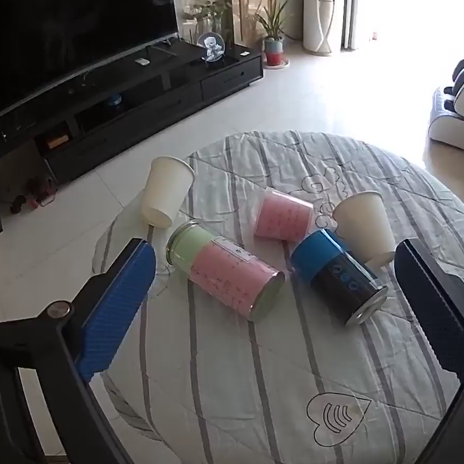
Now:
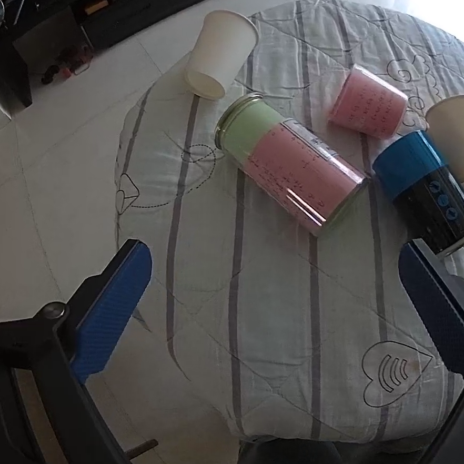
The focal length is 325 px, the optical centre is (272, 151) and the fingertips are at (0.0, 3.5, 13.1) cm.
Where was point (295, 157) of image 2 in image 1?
[224, 264]
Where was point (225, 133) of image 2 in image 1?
[173, 252]
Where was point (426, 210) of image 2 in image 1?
[331, 287]
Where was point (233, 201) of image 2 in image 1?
[186, 303]
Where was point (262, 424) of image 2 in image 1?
out of view
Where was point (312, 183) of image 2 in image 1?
[238, 280]
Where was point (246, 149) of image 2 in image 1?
[189, 262]
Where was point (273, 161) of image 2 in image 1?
[209, 268]
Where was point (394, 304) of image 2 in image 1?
[326, 363]
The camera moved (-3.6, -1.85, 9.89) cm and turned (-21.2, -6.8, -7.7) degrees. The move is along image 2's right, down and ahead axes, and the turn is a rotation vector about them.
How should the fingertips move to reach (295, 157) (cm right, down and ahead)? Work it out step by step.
Match in image 1: (224, 264)
Lens distortion: too large to triangulate
Depth by eye ≈ 25.9 cm
Right of the camera = (x − centre x) × depth ÷ focal length = (295 − 272) × 25.9 ÷ 325 = 1.8 cm
Down from the camera = (y − centre y) × depth ÷ focal length = (157 − 151) × 25.9 ÷ 325 = 0.5 cm
Offset = (right, down, depth) − fingertips = (1.8, 0.5, 25.9) − (0.0, 3.5, 13.1) = (1.8, -3.0, 12.8) cm
Between the fingers? no
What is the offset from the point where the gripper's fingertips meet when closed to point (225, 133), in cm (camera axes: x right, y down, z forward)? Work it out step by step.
Match in image 1: (173, 252)
Lens distortion: too large to triangulate
Depth by eye ≈ 28.5 cm
Right of the camera = (x − centre x) × depth ÷ focal length = (225 − 272) × 28.5 ÷ 325 = -4.1 cm
Down from the camera = (y − centre y) × depth ÷ focal length = (133 − 151) × 28.5 ÷ 325 = -1.6 cm
Offset = (right, down, depth) − fingertips = (-4.1, -1.6, 28.5) − (0.0, 3.5, 13.1) = (-4.1, -5.1, 15.4) cm
Between the fingers? no
